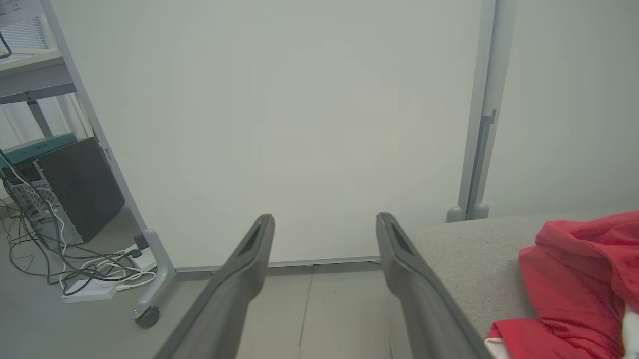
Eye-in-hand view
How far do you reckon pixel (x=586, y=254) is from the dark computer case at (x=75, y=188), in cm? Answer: 184.9 centimetres
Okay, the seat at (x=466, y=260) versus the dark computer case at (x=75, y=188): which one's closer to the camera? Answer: the seat
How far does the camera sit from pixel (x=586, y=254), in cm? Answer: 19.9 centimetres
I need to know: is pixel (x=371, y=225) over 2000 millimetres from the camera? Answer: no
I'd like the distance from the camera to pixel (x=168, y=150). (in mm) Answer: 696 millimetres
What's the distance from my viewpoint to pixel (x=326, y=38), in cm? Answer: 58.2 centimetres
